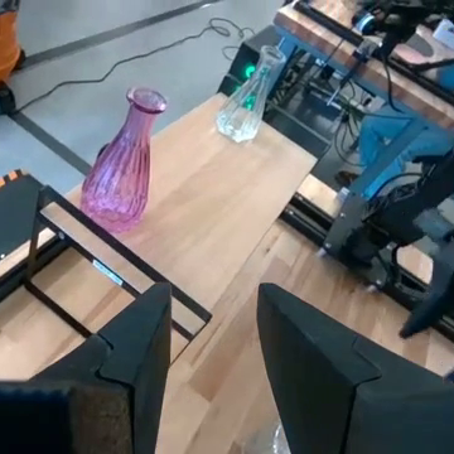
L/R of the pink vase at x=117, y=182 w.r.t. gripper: left
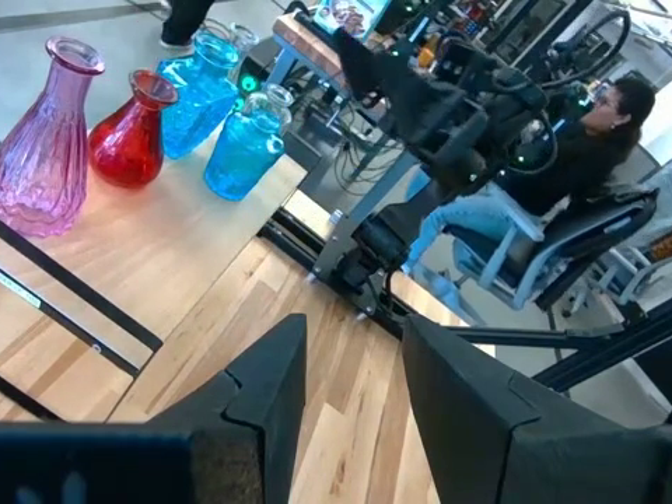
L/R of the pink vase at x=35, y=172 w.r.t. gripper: left
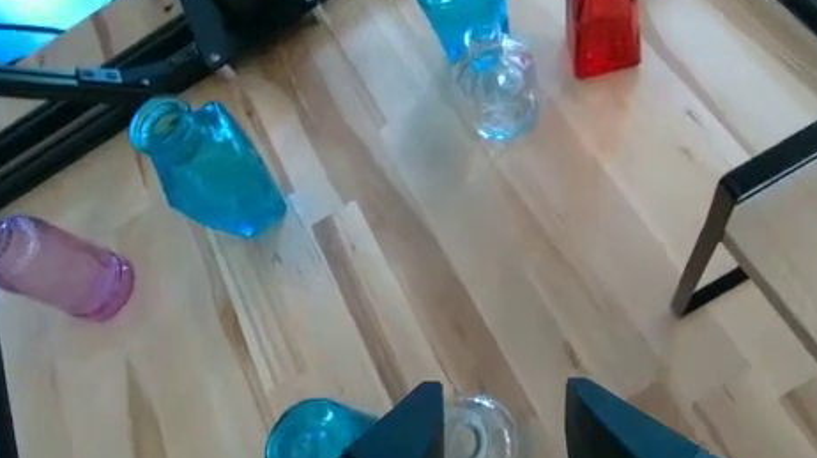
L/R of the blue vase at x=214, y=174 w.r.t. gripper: left
